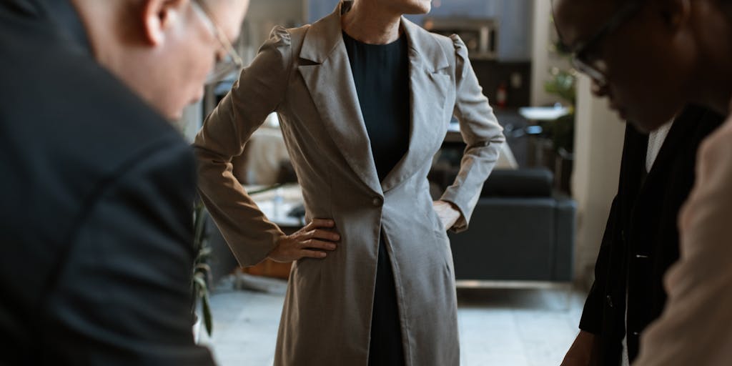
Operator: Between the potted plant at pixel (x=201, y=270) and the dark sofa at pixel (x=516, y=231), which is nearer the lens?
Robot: The potted plant.
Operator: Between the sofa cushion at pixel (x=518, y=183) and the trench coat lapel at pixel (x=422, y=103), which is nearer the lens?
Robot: The trench coat lapel.
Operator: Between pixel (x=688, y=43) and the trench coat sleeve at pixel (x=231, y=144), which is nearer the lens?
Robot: Pixel (x=688, y=43).
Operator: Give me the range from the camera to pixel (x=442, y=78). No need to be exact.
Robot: 9 ft.
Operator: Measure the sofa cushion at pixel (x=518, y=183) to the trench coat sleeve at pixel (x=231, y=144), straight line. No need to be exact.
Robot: 8 ft.
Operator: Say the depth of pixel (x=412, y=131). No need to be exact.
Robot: 9 ft.
